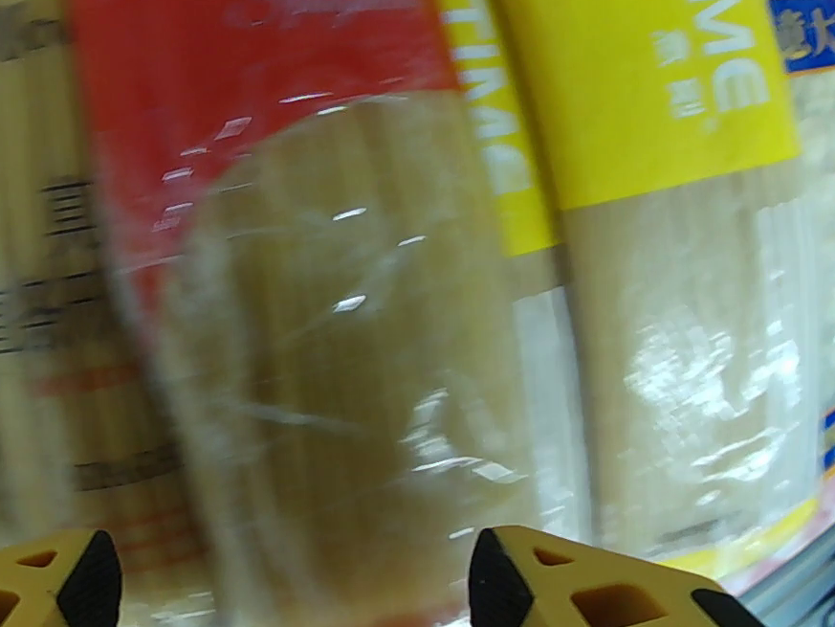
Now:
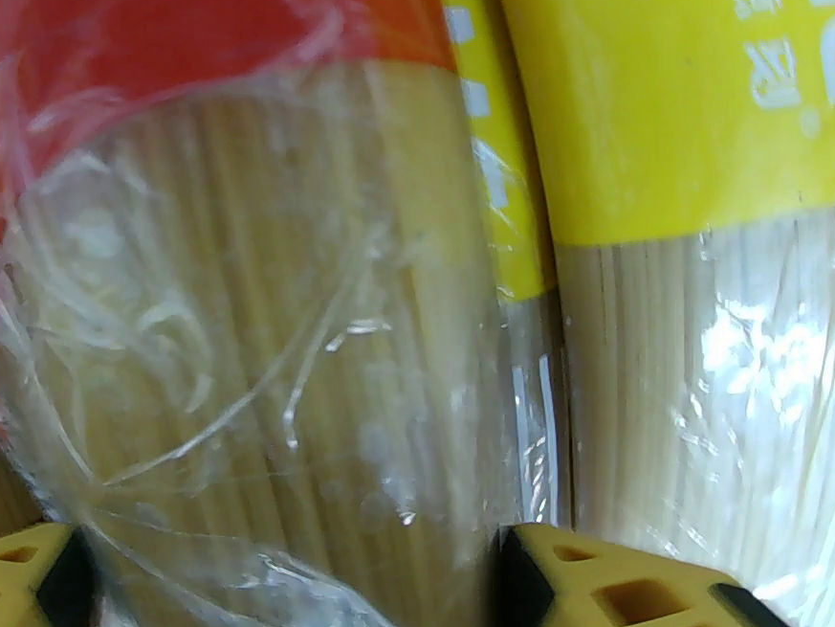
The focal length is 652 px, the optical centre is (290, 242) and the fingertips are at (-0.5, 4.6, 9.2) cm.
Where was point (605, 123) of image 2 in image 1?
[587, 132]
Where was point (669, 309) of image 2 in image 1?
[636, 243]
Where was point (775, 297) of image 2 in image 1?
[701, 232]
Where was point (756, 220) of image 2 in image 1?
[683, 184]
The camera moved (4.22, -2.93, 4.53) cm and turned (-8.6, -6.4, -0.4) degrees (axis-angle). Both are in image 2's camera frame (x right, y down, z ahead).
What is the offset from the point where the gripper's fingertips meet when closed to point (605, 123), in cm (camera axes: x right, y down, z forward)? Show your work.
In image 1: (587, 132)
Lens distortion: small
Corrected for the turn = (587, 132) rotated by (8.6, 6.4, 0.4) degrees = (695, 20)
Shift in y = 20 − 123 = -103 px
Pixels from centre = 20 − 242 = -222 px
Depth = (focal length × move down − pixels from centre × move ahead) / shift = (652 × (-2.93) − (-222) × 4.53) / (-103) = (-1910.36 − (-1005.66)) / (-103) = -904.7 / (-103) = 8.8 cm
Right of the camera ≈ 4.7 cm
Down from the camera ≈ -1.8 cm
From the fingertips = (right, down, depth) − fingertips = (4.7, -1.8, 8.8) − (-0.5, 4.6, 9.2) = (5.2, -6.4, -0.4) cm
Would closing now pinch that exact spot? no
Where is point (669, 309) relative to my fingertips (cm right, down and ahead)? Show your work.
In image 1: (636, 243)
Lens distortion: small
Corrected for the turn = (636, 243) rotated by (8.6, 6.4, 0.4) degrees = (741, 144)
Shift in y = 144 − 309 = -165 px
Pixels from centre = 144 − 242 = -98 px
Depth = (focal length × move down − pixels from centre × move ahead) / shift = (652 × (-2.93) − (-98) × 4.53) / (-165) = (-1910.36 − (-443.94)) / (-165) = -1466.42 / (-165) = 8.9 cm
Right of the camera ≈ 6.0 cm
Down from the camera ≈ 1.1 cm
From the fingertips = (right, down, depth) − fingertips = (6.0, 1.1, 8.9) − (-0.5, 4.6, 9.2) = (6.5, -3.5, -0.3) cm
Would closing now pinch that exact spot? no
